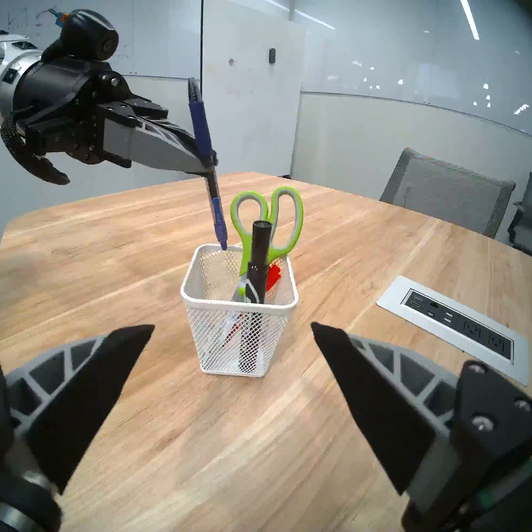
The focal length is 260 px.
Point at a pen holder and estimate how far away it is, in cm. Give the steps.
Position in the image: (236, 335)
Endpoints: (185, 306), (289, 315)
Apparent size = sqrt((289 - 185)^2 + (315 - 306)^2) = 104 px
True size: about 8.4 cm
Depth = focal length * true size / apparent size = 260 * 8.4 / 104 = 21.0 cm
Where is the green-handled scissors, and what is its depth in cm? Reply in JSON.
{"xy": [286, 191], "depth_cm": 26.6}
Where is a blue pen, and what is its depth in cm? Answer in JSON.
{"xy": [202, 137], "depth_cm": 18.2}
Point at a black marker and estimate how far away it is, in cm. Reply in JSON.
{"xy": [257, 268], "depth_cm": 21.1}
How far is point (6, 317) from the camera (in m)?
0.314
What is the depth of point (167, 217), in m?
0.641
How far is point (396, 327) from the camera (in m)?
0.335
